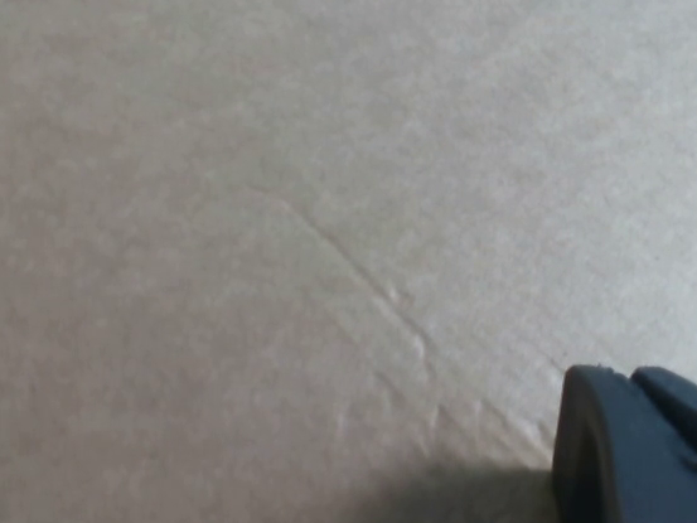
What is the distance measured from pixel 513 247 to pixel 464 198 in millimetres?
19

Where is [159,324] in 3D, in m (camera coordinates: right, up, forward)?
(-0.040, -0.013, 0.160)

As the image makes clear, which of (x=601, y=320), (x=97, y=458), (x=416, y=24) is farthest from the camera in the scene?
(x=416, y=24)

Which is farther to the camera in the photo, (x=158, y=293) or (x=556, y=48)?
(x=556, y=48)

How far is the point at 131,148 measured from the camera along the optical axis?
18.7cm

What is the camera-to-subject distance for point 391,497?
14.9cm

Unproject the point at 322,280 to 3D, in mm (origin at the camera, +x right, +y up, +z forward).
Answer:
(-6, -4, 176)

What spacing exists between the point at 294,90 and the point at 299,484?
4.42 inches

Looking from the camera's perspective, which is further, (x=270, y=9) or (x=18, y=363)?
(x=270, y=9)

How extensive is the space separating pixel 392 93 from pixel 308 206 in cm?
5.3

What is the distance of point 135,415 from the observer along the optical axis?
147 mm

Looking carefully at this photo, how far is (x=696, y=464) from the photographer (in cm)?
8.9

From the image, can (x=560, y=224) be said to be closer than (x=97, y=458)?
No

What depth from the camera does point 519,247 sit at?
196 mm

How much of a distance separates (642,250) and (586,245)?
0.016 m

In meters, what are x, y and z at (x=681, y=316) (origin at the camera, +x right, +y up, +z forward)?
(0.083, -0.014, 0.194)

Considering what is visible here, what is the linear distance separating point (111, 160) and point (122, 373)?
0.058 metres

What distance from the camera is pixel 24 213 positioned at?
16.9cm

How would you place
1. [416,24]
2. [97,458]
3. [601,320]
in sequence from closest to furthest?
[97,458] < [601,320] < [416,24]

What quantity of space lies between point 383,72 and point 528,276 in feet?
0.254

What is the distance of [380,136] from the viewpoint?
209 millimetres

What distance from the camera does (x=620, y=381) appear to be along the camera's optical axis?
0.369ft

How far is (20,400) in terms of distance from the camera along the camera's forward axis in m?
0.144
